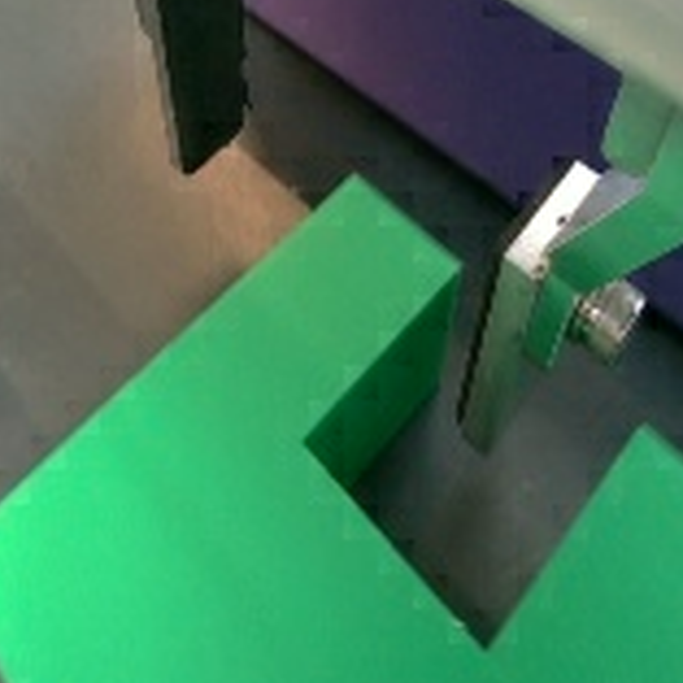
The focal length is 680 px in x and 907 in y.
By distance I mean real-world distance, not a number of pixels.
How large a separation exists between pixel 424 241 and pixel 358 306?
1.9cm

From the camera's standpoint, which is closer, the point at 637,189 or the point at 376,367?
the point at 637,189

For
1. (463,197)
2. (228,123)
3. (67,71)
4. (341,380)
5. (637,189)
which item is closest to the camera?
(637,189)

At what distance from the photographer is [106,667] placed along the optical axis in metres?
0.100

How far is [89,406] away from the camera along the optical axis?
0.157 metres

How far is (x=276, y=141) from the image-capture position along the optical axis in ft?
0.670

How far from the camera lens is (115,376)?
161 mm

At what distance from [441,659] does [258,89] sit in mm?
156

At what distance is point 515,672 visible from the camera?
100 mm

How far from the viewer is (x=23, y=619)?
0.339 ft

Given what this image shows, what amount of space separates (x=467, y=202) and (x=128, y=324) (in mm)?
95

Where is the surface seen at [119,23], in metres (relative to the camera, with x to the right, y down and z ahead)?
(-0.076, -0.082, 0.233)

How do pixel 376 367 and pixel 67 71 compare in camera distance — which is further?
pixel 67 71

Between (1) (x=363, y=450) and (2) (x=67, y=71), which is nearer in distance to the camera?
(1) (x=363, y=450)

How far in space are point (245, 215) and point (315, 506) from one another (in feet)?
0.305

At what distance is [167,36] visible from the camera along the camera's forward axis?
0.148 m

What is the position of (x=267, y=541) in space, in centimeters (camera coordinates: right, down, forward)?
(-1.2, 2.4, 10.9)

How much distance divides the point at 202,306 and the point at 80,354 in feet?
0.103

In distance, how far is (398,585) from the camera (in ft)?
0.348

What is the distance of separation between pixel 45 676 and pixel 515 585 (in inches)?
3.55

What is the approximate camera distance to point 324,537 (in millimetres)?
109

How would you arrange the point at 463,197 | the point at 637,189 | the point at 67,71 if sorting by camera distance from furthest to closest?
the point at 67,71 > the point at 463,197 > the point at 637,189

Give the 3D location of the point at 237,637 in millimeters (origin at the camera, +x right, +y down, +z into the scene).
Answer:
(-16, 34, 101)
